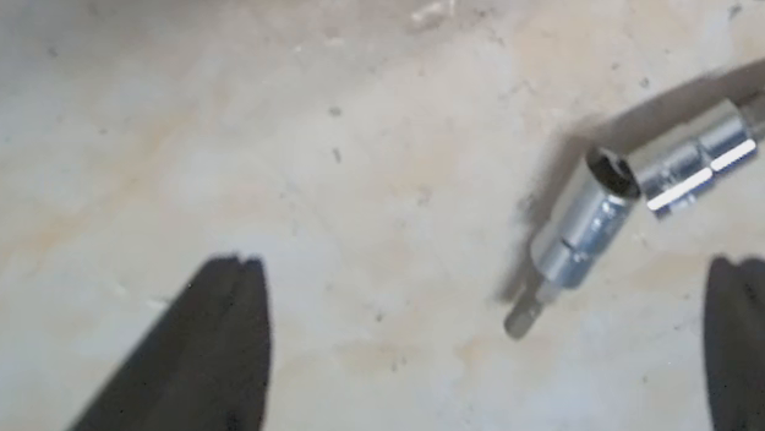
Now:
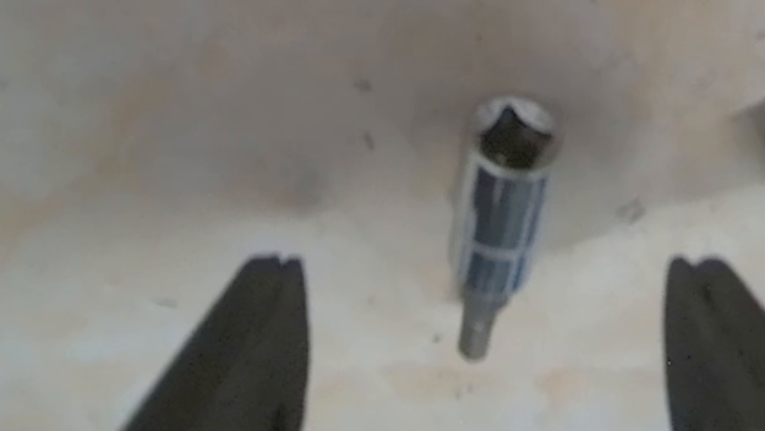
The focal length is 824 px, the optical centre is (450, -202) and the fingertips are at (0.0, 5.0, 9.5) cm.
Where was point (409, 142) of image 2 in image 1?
[367, 154]
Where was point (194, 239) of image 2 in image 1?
[194, 243]
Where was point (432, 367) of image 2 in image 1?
[375, 344]
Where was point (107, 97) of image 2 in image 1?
[140, 127]
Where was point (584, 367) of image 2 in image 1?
[492, 335]
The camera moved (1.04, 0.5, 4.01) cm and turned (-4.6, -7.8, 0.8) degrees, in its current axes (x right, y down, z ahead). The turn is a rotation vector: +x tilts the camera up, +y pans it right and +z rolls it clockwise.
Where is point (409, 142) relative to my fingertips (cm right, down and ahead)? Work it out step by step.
Match in image 1: (367, 154)
Lens distortion: small
Without the rotation = (367, 154) rotated by (4.6, 7.8, -0.8) degrees = (485, 77)
Shift in x = 485 - 409 = 76 px
Pixels from centre = 485 - 450 = 35 px
Depth = (focal length * move right - pixels from centre * move ahead) / shift = (824 * 1.04 - 35 * 4.01) / 76 = (856.96 - 140.35) / 76 = 716.61 / 76 = 9.4 cm
Right of the camera: about -0.5 cm
Down from the camera: about 3.7 cm
From the fingertips = (right, down, depth) - fingertips = (-0.5, 3.7, 9.4) - (0.0, 5.0, 9.5) = (-0.5, -1.3, -0.1) cm
Between the fingers? maybe
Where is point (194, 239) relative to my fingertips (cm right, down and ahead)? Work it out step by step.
Match in image 1: (194, 243)
Lens distortion: small
Without the rotation = (194, 243) rotated by (4.6, 7.8, -0.8) degrees = (325, 151)
Shift in x = 325 - 194 = 131 px
Pixels from centre = 325 - 450 = -125 px
Depth = (focal length * move right - pixels from centre * move ahead) / shift = (824 * 1.04 - (-125) * 4.01) / 131 = (856.96 - (-501.25)) / 131 = 1358.21 / 131 = 10.4 cm
Right of the camera: about -3.3 cm
Down from the camera: about 5.2 cm
From the fingertips = (right, down, depth) - fingertips = (-3.3, 5.2, 10.4) - (0.0, 5.0, 9.5) = (-3.3, 0.2, 0.9) cm
Between the fingers? maybe
